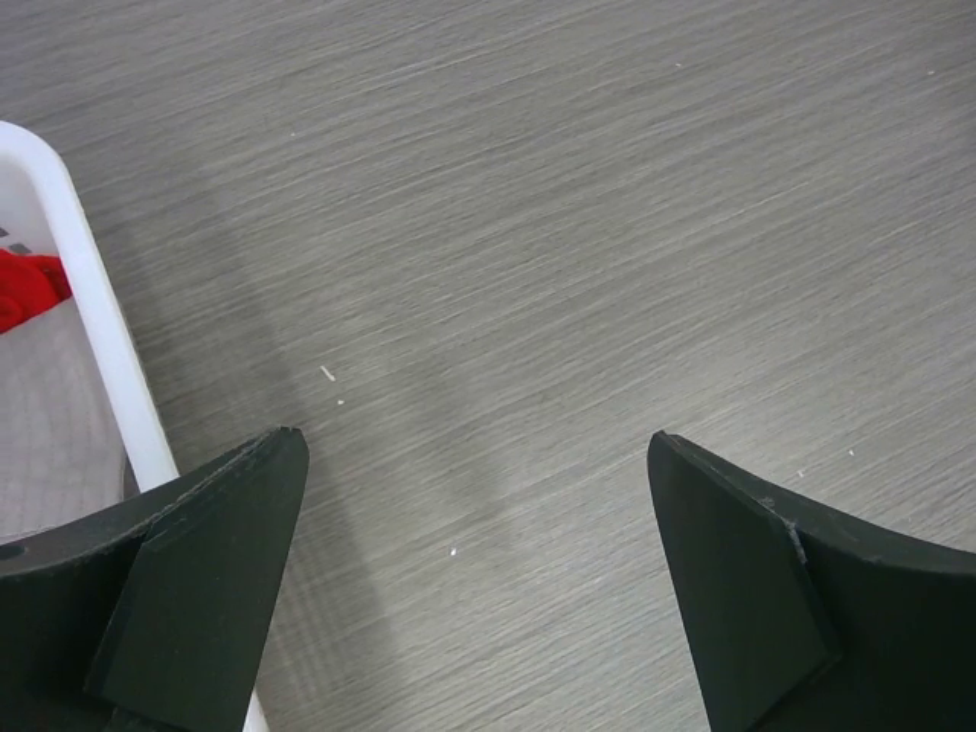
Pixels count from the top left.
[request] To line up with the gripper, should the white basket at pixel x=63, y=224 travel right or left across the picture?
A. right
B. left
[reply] A. right
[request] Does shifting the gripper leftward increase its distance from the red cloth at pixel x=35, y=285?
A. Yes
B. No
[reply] B. No
